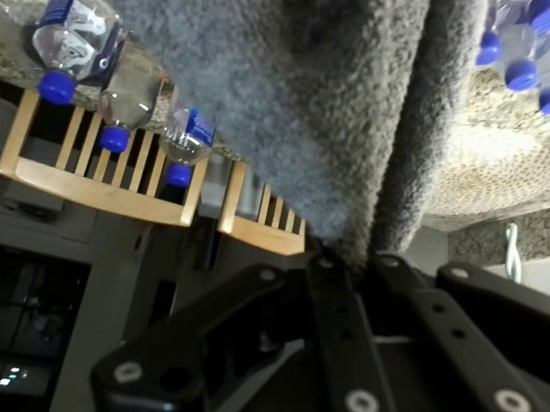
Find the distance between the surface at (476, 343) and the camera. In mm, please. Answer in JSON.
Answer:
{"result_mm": 88}
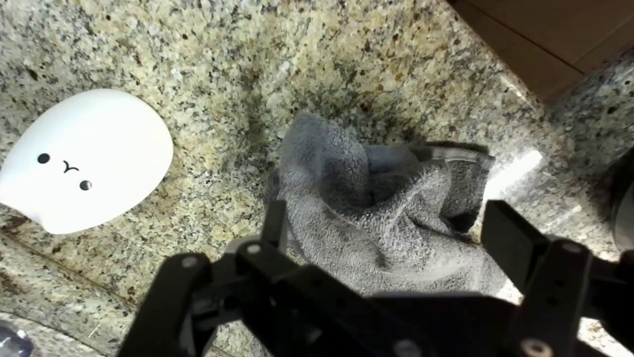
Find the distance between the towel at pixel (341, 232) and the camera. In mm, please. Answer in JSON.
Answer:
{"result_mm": 379}
